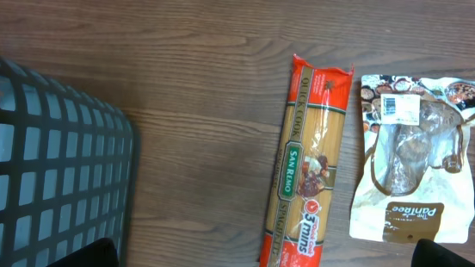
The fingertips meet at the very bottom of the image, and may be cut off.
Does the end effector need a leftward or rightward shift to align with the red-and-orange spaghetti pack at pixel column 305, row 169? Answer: Right.
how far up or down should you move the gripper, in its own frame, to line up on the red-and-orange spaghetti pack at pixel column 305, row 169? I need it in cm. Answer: Down 10.5 cm.
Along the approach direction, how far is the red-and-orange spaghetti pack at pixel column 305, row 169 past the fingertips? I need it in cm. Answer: 25.2 cm.
